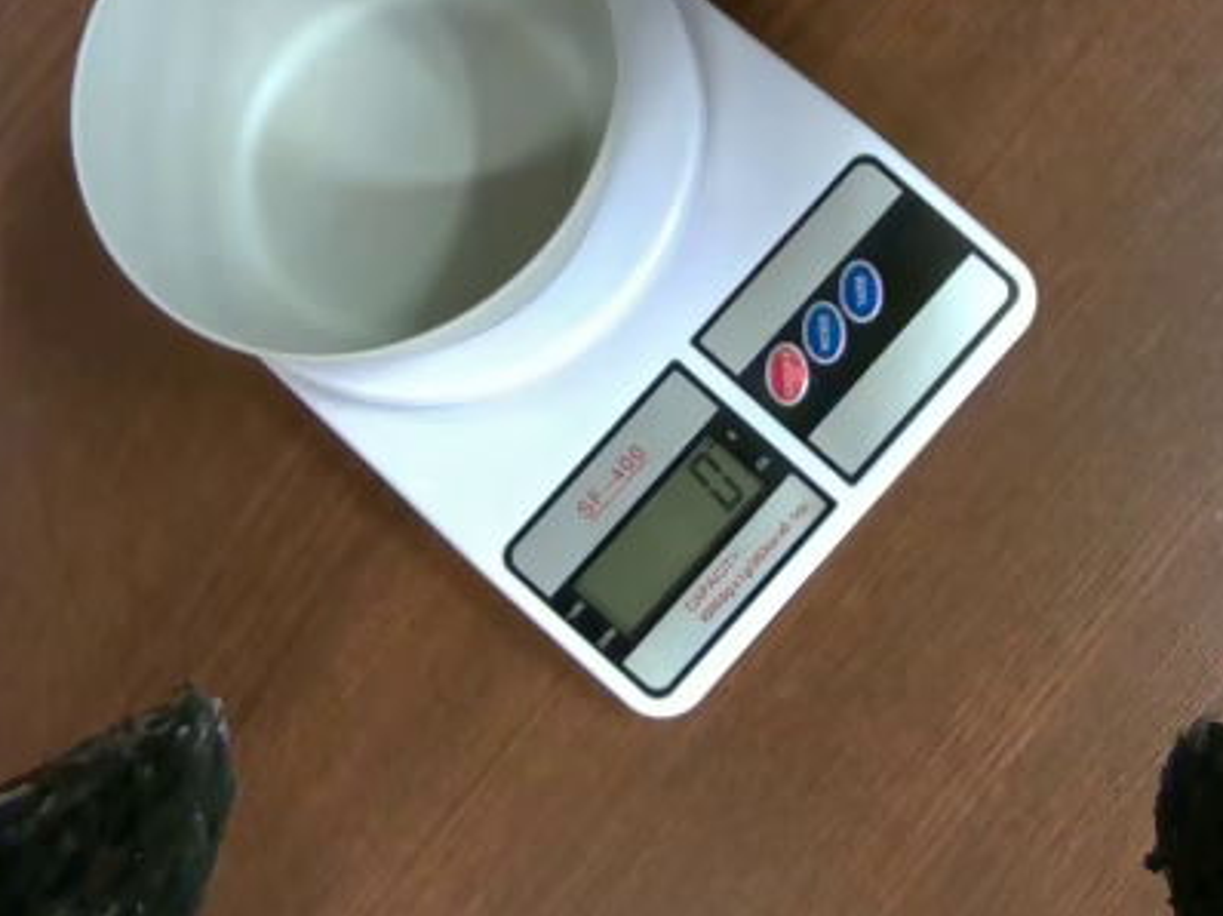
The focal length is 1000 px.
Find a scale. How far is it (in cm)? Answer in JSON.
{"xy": [652, 444], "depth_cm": 25.5}
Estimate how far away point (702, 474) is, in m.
0.255
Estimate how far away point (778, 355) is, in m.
0.257
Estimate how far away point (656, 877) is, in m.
0.260
